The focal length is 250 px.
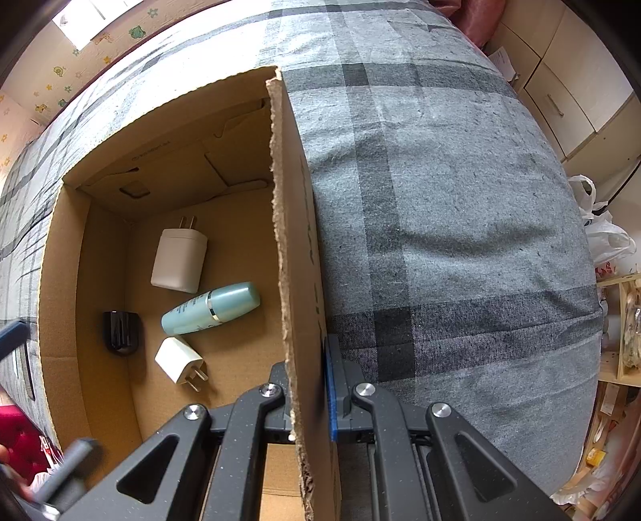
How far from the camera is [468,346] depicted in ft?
0.511

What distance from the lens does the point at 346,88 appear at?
213mm

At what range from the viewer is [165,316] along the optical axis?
17.3cm

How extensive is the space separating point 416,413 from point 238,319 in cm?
15.0

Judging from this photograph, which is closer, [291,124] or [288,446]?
[291,124]

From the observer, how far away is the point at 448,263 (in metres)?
0.170

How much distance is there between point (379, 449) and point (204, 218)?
217 millimetres

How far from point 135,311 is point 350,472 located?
0.814ft

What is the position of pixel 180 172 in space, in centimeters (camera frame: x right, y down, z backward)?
(-11.0, -8.5, -16.4)

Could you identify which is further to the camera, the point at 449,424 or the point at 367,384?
the point at 367,384

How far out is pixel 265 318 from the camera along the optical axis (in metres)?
0.183

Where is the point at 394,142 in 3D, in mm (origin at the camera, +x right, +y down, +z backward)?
(71, -123, -193)

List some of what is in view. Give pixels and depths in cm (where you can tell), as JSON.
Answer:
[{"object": "teal bottle", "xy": [212, 309], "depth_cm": 16.3}, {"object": "small white plug", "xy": [180, 361], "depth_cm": 16.0}, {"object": "bedspread", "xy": [441, 200], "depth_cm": 17.8}, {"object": "large white charger", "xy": [180, 260], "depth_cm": 17.3}, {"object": "wooden shelf", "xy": [622, 378]}, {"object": "open cardboard box", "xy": [297, 240]}]

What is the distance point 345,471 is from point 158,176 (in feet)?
0.931

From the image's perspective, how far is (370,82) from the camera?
21.1 centimetres

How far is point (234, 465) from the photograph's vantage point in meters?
0.046

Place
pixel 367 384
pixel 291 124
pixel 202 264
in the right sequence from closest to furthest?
pixel 367 384 < pixel 291 124 < pixel 202 264

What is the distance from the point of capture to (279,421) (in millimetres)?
67
